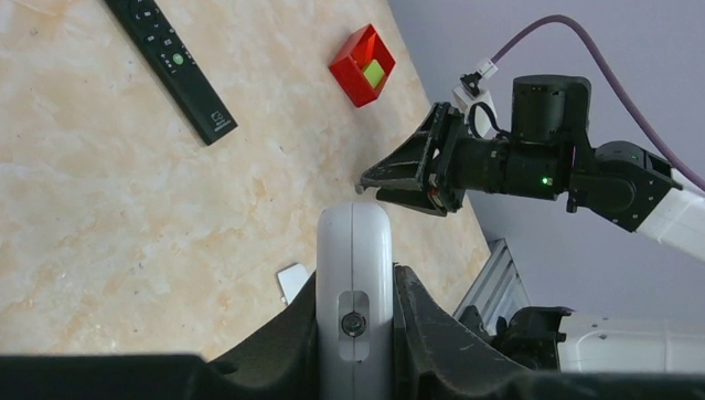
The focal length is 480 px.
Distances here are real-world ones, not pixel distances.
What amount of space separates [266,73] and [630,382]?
0.500 m

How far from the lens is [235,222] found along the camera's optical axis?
418 millimetres

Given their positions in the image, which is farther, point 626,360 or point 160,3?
point 626,360

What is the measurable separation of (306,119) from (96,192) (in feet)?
0.815

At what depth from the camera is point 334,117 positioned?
0.573 m

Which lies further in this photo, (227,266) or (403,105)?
(403,105)

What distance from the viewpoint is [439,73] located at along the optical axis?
81.3cm

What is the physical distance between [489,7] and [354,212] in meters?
0.735

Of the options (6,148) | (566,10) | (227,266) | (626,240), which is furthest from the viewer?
(626,240)

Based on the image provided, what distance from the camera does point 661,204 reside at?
1.351ft

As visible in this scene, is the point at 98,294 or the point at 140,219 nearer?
the point at 98,294

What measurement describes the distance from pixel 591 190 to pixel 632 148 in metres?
0.068

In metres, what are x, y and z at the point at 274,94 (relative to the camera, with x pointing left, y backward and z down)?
(0.081, -0.500, -0.109)

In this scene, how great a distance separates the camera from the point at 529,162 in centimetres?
46.1

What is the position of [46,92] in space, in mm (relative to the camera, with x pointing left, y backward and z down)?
(205, -326, -72)

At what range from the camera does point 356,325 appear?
0.099 metres

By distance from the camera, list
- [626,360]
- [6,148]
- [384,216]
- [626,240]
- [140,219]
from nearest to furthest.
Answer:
1. [384,216]
2. [6,148]
3. [140,219]
4. [626,360]
5. [626,240]

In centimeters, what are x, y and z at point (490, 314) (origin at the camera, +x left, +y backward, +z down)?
(-22.1, -75.2, 18.3)

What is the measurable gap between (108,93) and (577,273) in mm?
767

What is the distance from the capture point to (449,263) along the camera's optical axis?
27.46 inches

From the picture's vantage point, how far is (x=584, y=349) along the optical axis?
1.647ft

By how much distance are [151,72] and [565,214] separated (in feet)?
2.219

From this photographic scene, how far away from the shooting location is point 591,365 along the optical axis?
49.5 centimetres
